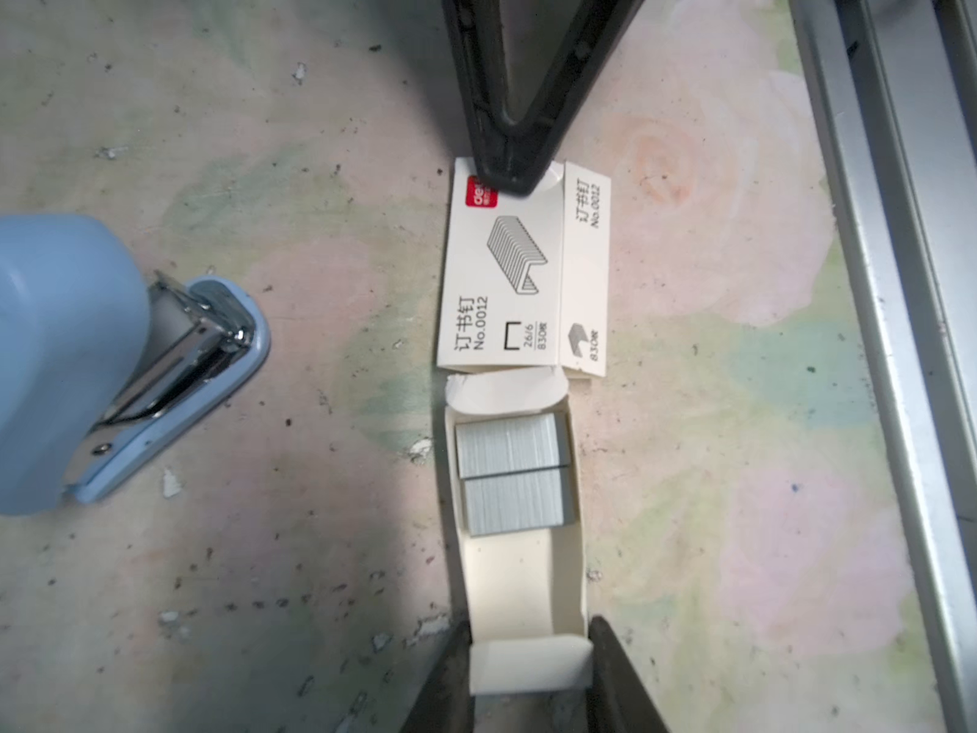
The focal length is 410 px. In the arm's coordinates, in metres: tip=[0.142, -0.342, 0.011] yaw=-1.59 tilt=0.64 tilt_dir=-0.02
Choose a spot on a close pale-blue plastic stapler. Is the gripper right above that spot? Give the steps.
Close pale-blue plastic stapler: at (98, 360)
Going straight down, the gripper lands at: (524, 638)
Error right in the image ~ -0.077 m
Error up in the image ~ 0.054 m
Image right, in the arm's axes = (cos(yaw), sin(yaw)) = (cos(-1.59), sin(-1.59)) = (-0.019, -1.000)
Image up, in the arm's axes = (-sin(yaw), cos(yaw)) = (1.000, -0.019)
Move = error right * image right + error up * image up = -0.077 * (-0.019, -1.000) + 0.054 * (1.000, -0.019) = (0.055, 0.076) m
Target = tip + move = (0.142, -0.342) + (0.055, 0.076) = (0.197, -0.266) m
Distance to move = sqrt(0.055**2 + 0.076**2) = 0.094 m
Lined up (within 0.02 m)? 0.094 >= 0.02, so no
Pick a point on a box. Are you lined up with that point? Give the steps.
Box: at (526, 276)
Going straight down, the gripper lands at: (524, 638)
Error right in the image ~ 0.000 m
Error up in the image ~ 0.081 m
Image right, in the arm's axes = (cos(yaw), sin(yaw)) = (cos(-1.59), sin(-1.59)) = (-0.019, -1.000)
Image up, in the arm's axes = (-sin(yaw), cos(yaw)) = (1.000, -0.019)
Move = error right * image right + error up * image up = 0.000 * (-0.019, -1.000) + 0.081 * (1.000, -0.019) = (0.081, -0.002) m
Target = tip + move = (0.142, -0.342) + (0.081, -0.002) = (0.223, -0.344) m
Distance to move = sqrt(0.081**2 + (-0.002)**2) = 0.081 m
Lined up (within 0.02 m)? 0.081 >= 0.02, so no
